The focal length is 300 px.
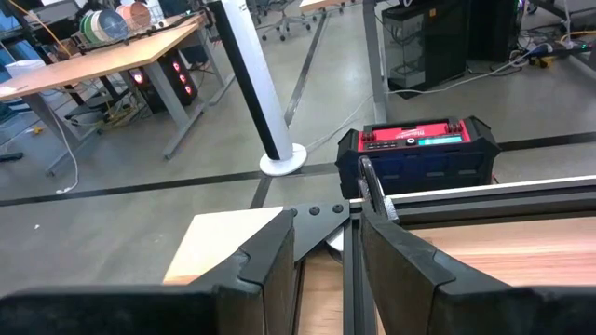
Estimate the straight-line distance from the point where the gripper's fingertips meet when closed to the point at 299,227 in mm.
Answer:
137

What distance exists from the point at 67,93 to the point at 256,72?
3.573 metres

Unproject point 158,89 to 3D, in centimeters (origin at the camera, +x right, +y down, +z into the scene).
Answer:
(-108.1, -61.5, 228.2)

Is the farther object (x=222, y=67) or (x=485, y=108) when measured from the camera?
(x=222, y=67)

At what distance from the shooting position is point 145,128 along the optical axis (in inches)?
112.02

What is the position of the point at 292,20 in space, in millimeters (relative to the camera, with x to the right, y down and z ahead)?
(-113, -2137, 4260)

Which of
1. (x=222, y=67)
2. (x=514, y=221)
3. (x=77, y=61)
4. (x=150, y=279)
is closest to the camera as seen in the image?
(x=514, y=221)

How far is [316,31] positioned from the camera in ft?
12.320

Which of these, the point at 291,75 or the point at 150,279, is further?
the point at 291,75

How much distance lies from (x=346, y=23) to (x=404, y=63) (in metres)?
1.975

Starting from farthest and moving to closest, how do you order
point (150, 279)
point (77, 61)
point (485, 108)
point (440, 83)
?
point (77, 61) → point (440, 83) → point (485, 108) → point (150, 279)

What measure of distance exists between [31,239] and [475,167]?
2.553 m

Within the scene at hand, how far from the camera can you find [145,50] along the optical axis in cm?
200.4

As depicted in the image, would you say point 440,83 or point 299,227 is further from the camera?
point 440,83

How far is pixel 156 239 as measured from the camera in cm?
160.4

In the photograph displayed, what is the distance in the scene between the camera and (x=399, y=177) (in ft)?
3.541

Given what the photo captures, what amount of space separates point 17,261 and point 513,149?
9.246 ft

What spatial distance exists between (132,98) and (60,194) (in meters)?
1.470

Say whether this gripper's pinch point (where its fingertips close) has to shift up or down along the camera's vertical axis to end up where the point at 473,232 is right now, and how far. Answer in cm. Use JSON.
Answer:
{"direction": "down", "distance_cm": 2.9}

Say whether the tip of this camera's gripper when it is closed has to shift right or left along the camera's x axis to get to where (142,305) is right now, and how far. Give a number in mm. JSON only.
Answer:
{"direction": "left", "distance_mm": 29}

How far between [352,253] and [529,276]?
116mm

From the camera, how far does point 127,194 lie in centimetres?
204.7

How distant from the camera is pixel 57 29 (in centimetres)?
272.5

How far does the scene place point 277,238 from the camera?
8.1 cm

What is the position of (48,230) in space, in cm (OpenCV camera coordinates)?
(-166.3, 39.5, 196.8)

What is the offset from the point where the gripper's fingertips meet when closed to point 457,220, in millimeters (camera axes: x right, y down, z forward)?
(117, 21, 134)

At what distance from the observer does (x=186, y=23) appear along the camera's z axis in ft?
7.895
